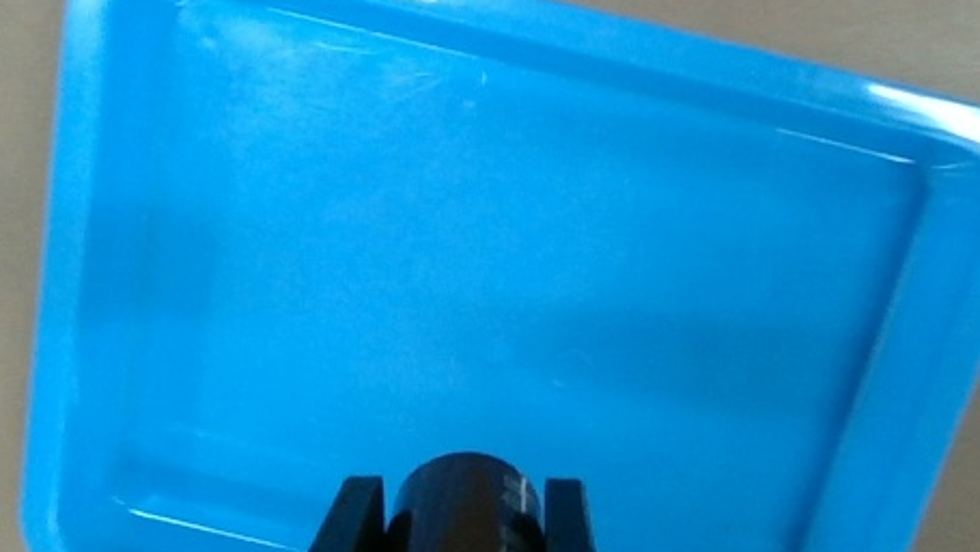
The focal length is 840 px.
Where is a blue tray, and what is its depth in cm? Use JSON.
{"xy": [384, 218], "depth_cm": 31.5}
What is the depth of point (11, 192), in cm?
31.6
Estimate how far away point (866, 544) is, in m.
0.314
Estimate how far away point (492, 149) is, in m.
0.308
